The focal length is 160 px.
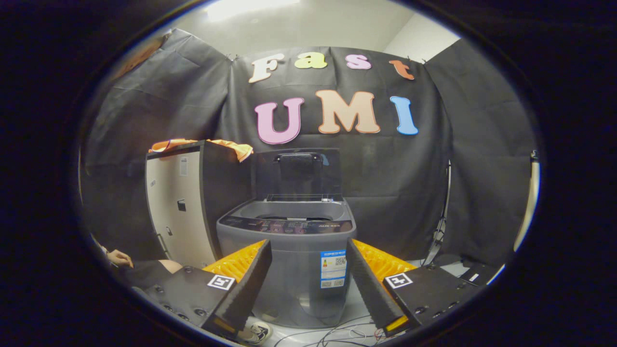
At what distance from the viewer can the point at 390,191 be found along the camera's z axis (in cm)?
86.9

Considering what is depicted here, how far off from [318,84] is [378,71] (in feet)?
1.622

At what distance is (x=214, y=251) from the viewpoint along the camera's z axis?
398mm

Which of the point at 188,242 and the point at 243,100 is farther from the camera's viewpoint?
the point at 243,100

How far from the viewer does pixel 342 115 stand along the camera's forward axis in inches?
33.36

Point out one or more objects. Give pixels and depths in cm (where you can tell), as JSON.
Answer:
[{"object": "grey washing machine", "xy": [289, 250]}, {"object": "tall cabinet", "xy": [188, 202], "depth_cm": 42.0}]

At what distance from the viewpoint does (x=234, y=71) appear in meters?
0.938

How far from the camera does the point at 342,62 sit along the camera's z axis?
846 millimetres

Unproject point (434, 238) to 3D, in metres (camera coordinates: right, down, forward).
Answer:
(0.943, 0.524, 0.867)

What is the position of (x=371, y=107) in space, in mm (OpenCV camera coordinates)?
(368, -512, 834)

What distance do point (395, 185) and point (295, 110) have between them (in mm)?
801

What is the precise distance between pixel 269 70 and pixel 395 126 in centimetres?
103.7

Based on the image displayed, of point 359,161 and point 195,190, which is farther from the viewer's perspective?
point 359,161

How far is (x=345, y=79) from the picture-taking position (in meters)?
0.847

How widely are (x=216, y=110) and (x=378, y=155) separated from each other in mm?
1153

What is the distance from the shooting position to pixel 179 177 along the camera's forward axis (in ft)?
1.369

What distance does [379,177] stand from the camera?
86.7 cm
